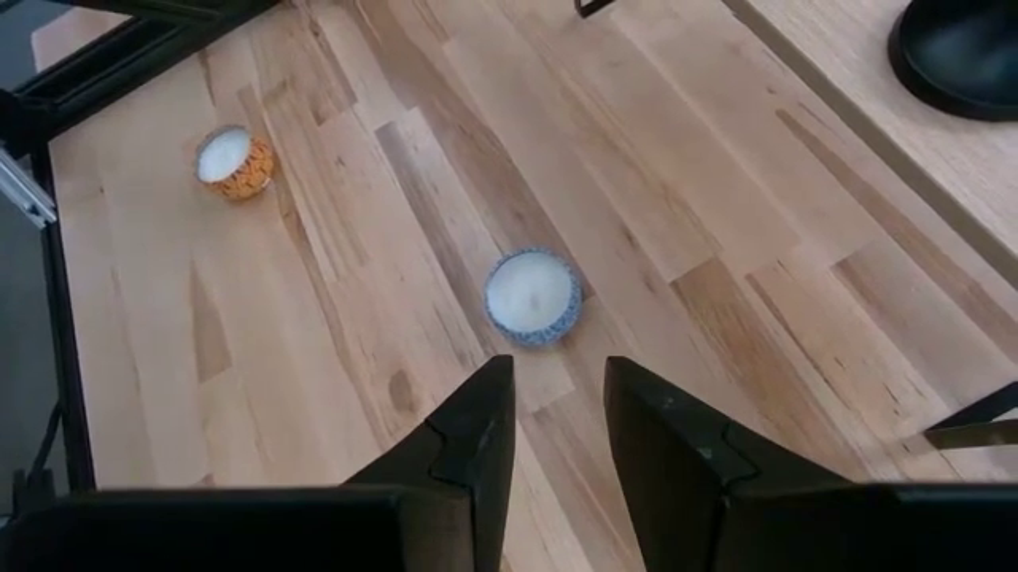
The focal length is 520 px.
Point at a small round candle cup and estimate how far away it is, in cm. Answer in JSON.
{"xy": [532, 286], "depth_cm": 33.8}
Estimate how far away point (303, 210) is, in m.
0.439
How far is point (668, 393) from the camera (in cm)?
8.6
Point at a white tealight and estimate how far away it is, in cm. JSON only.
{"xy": [225, 151], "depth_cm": 43.4}
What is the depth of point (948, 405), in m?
0.289
